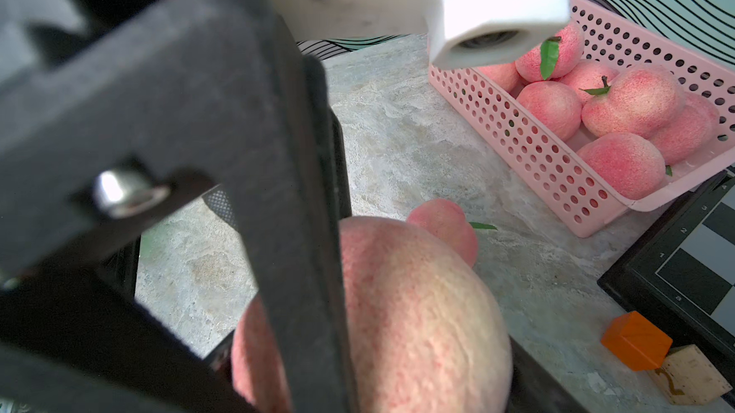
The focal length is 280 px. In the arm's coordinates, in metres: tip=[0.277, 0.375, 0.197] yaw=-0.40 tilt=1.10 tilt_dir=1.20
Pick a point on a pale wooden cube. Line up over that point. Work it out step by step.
Pale wooden cube: pixel (691, 376)
Going straight down, the gripper lands at: (362, 343)
Offset right in the picture ≈ 0.242 m
Offset up in the picture ≈ 0.001 m
Picture right, in the arm's axes = (cos(yaw), sin(yaw)) = (cos(-0.40), sin(-0.40)) = (0.921, -0.389)
Picture up, in the arm's axes = (-sin(yaw), cos(yaw)) = (0.389, 0.921)
Move = offset right × picture right + offset up × picture up = 0.242 × (0.921, -0.389) + 0.001 × (0.389, 0.921) = (0.223, -0.093) m
New position = tip + move = (0.277, 0.375) + (0.223, -0.093) = (0.500, 0.282) m
Length of the move = √(0.223² + (-0.093)²) = 0.242 m
Already lined up (within 0.02 m)? 0.242 ≥ 0.02, so no
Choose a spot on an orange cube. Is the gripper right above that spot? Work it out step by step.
Orange cube: pixel (637, 340)
Going straight down, the gripper lands at: (362, 343)
Offset right in the picture ≈ 0.215 m
Offset up in the picture ≈ 0.025 m
Picture right, in the arm's axes = (cos(yaw), sin(yaw)) = (cos(-0.40), sin(-0.40)) = (0.921, -0.389)
Picture up, in the arm's axes = (-sin(yaw), cos(yaw)) = (0.389, 0.921)
Move = offset right × picture right + offset up × picture up = 0.215 × (0.921, -0.389) + 0.025 × (0.389, 0.921) = (0.208, -0.061) m
New position = tip + move = (0.277, 0.375) + (0.208, -0.061) = (0.485, 0.314) m
Length of the move = √(0.208² + (-0.061)²) = 0.217 m
Lined up (within 0.02 m)? 0.217 ≥ 0.02, so no
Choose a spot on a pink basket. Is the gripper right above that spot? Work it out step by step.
Pink basket: pixel (538, 152)
Going straight down, the gripper lands at: (362, 343)
Offset right in the picture ≈ 0.188 m
Offset up in the picture ≈ 0.199 m
Picture right, in the arm's axes = (cos(yaw), sin(yaw)) = (cos(-0.40), sin(-0.40)) = (0.921, -0.389)
Picture up, in the arm's axes = (-sin(yaw), cos(yaw)) = (0.389, 0.921)
Move = offset right × picture right + offset up × picture up = 0.188 × (0.921, -0.389) + 0.199 × (0.389, 0.921) = (0.251, 0.110) m
New position = tip + move = (0.277, 0.375) + (0.251, 0.110) = (0.528, 0.485) m
Length of the move = √(0.251² + 0.110²) = 0.274 m
Lined up (within 0.02 m)? 0.274 ≥ 0.02, so no
